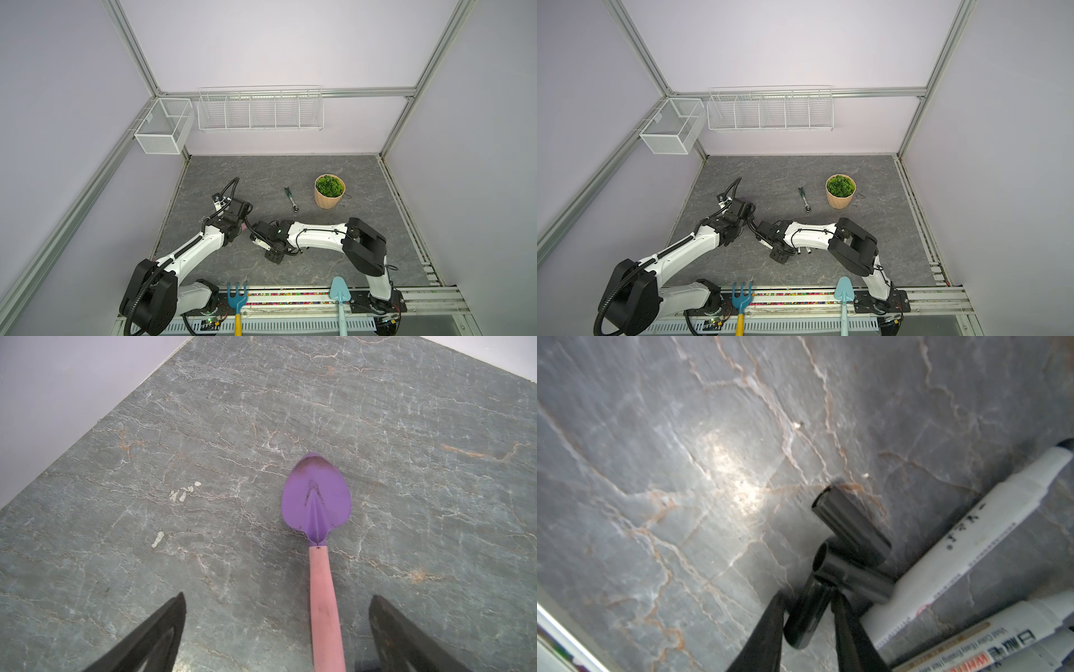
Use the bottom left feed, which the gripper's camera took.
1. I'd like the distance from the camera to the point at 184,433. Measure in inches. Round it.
Approximately 10 inches
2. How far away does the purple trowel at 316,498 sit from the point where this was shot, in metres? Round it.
Approximately 0.19 metres
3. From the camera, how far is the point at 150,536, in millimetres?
Approximately 201 millimetres
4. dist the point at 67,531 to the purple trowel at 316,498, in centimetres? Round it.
Approximately 27 centimetres
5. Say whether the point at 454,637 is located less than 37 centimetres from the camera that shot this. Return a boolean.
True
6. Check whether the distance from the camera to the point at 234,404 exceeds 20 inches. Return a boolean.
False
